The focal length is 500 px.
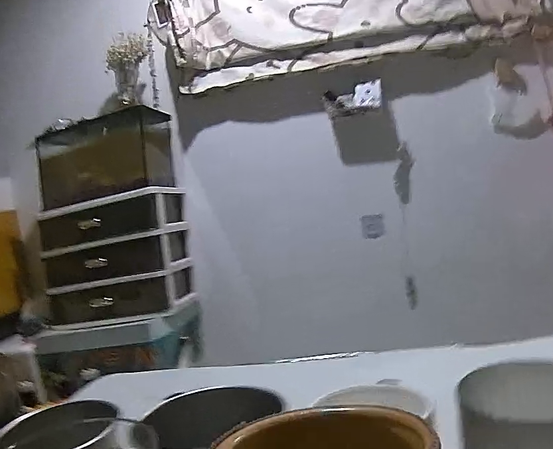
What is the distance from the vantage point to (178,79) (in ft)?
4.01

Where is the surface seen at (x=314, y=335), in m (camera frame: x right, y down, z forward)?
(0.095, 0.278, 1.219)

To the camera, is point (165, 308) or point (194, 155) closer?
point (165, 308)

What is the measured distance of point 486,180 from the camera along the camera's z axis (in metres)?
1.12

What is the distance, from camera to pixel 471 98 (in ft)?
3.67

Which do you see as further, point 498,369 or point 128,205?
point 128,205

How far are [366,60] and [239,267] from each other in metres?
0.60

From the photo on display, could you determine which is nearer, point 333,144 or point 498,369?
point 498,369

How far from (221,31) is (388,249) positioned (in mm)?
689

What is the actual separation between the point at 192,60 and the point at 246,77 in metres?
0.15

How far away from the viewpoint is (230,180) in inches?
48.77

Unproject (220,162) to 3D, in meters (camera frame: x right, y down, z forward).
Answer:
(-0.140, -0.158, 1.241)

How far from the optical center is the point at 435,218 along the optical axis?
1.15 m

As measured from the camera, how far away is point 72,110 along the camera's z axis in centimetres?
130.6

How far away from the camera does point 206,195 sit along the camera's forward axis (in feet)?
4.11

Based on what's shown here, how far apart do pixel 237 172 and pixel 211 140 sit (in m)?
0.11

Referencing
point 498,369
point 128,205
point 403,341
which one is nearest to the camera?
point 498,369

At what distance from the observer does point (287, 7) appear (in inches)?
45.51

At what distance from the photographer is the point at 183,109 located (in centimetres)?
124.9

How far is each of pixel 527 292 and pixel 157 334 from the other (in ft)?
2.91

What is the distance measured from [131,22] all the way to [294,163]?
62.1 centimetres

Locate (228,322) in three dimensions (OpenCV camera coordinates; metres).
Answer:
(-0.125, 0.251, 1.256)

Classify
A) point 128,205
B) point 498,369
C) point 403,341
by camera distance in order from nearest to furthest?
point 498,369 < point 128,205 < point 403,341
